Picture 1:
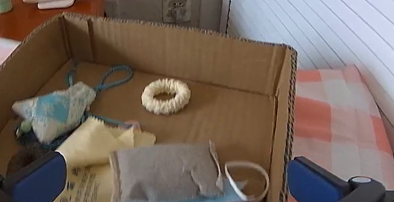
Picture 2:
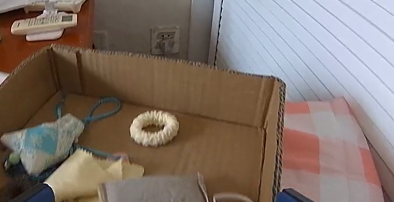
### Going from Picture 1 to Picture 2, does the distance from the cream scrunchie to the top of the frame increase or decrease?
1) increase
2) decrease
1

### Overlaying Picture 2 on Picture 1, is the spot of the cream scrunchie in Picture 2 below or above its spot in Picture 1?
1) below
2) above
1

